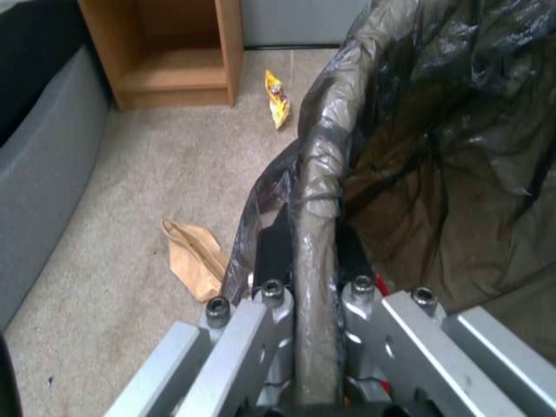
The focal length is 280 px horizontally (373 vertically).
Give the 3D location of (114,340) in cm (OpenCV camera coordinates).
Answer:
(-31.7, 18.8, 54.8)

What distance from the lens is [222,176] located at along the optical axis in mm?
769

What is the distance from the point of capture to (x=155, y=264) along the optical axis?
63.4cm

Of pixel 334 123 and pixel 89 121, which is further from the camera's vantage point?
pixel 89 121

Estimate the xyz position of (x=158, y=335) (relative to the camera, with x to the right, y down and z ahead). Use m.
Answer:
(-0.234, 0.181, 0.552)

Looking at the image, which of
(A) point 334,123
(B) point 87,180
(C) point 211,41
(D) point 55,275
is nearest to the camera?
(A) point 334,123

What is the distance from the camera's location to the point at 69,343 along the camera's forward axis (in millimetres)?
549

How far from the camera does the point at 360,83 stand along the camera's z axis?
135mm

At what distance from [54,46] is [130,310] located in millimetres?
533

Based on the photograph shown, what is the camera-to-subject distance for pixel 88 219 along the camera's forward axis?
702mm

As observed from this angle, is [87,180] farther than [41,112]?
Yes

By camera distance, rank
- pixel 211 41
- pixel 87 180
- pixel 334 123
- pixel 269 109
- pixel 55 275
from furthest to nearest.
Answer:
pixel 211 41
pixel 269 109
pixel 87 180
pixel 55 275
pixel 334 123

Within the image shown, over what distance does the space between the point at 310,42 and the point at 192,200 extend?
2.377 ft

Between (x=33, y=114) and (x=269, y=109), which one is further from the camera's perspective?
(x=269, y=109)

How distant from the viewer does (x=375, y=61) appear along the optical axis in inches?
5.60

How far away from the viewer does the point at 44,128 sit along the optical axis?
25.22 inches

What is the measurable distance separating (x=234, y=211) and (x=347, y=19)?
76.3 cm

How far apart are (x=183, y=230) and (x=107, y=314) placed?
0.20 metres

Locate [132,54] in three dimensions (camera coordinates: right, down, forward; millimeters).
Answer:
(-499, -403, 965)

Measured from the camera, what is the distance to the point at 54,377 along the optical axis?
1.706ft

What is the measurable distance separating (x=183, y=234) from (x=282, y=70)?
2.076ft

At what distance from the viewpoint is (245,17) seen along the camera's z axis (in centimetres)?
107.6

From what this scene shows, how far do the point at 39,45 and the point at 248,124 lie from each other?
0.52 meters
